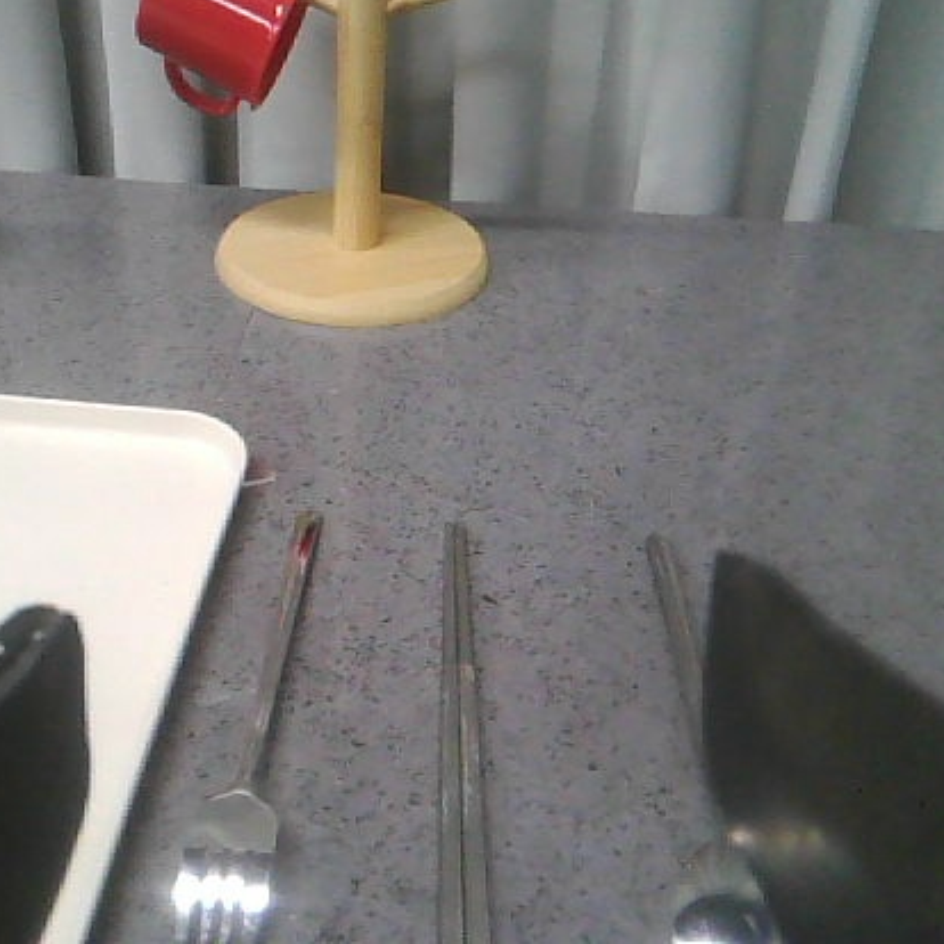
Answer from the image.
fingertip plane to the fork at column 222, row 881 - 13.2 centimetres
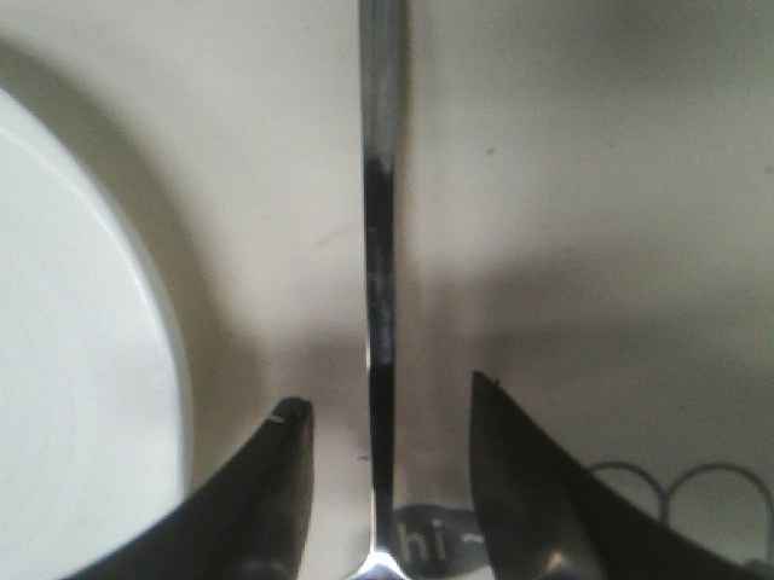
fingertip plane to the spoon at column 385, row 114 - 4.0 centimetres
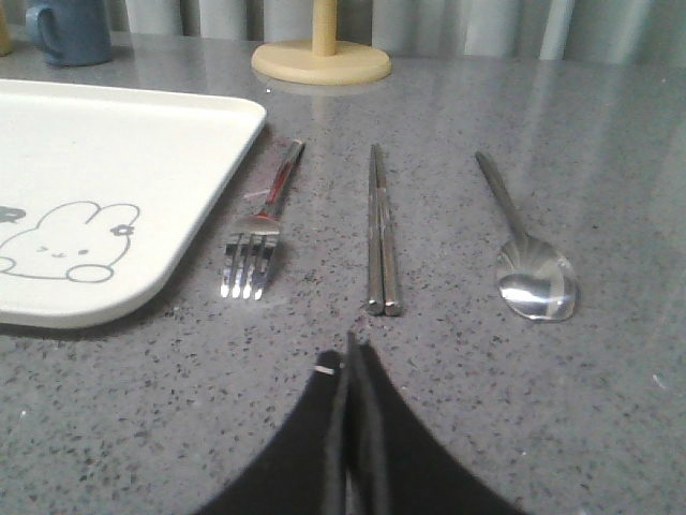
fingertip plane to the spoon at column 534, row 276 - 13.4 centimetres
